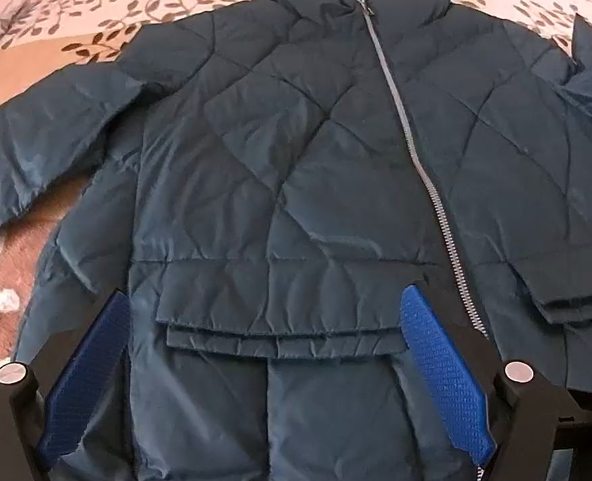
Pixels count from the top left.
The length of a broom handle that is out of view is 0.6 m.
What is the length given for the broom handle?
The broom handle's length is given as 0.6 m.
Compare the surface at (273, 121) with the surface at (392, 5): which one is closer to the camera?
Going with the surface at (273, 121).
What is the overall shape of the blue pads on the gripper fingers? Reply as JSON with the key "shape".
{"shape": "elongated"}
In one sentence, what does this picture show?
It shows a robot gripper over a dark padded jacket that has been laid out flat.
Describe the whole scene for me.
A dark blue-grey quilted jacket lies spread out on a patterned cloth in pinkish and cream tones. Its zip is closed and its sleeves reach out to the sides. Two gripper fingers with blue pads come in from the lower corners.
